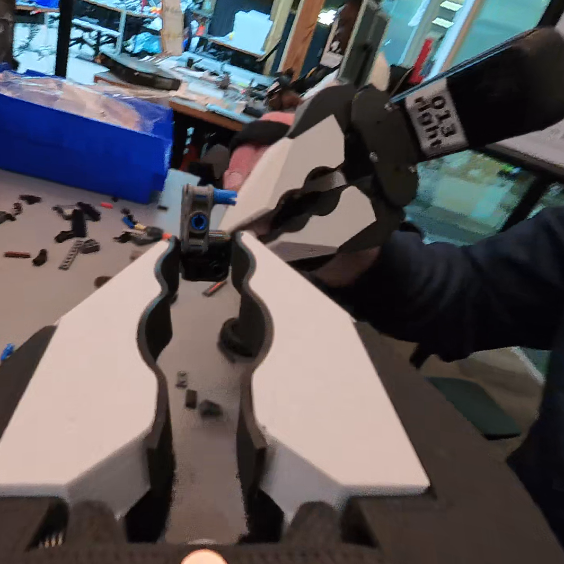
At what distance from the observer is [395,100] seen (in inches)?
11.17

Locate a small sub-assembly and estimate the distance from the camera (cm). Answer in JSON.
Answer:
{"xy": [196, 212], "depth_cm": 13.5}

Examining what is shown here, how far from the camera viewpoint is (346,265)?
39.2 cm

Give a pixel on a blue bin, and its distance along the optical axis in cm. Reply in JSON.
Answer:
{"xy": [56, 132], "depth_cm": 51.4}

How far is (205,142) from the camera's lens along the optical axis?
2529mm

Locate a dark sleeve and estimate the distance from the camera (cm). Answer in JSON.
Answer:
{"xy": [552, 298], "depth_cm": 44.4}

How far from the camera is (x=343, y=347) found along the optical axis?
0.299 feet

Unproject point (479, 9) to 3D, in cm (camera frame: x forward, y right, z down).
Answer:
(391.4, 159.4, -227.9)

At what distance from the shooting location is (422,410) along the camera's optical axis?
0.080 metres

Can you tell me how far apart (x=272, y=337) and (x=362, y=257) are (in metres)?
0.314

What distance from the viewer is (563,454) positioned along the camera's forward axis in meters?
0.374

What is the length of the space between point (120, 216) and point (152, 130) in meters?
0.244

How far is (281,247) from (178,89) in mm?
1898

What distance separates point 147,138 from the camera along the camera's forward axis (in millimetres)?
539

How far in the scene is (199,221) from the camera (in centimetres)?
13.7

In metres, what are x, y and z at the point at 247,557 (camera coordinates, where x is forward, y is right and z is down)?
(0.051, -0.004, 0.033)
